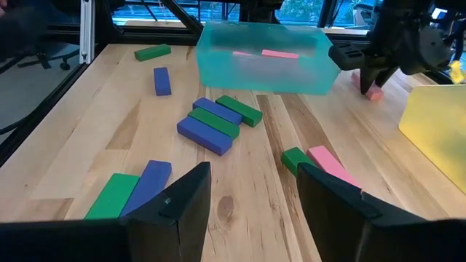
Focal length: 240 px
is the purple block seen at 157,171 more right than the gripper fingers no
How far is the green block seen at 251,115 from the end of the gripper fingers (inches)? 10
For the tool to point directly at the purple block seen at 157,171, does it move up or down in the camera picture? down
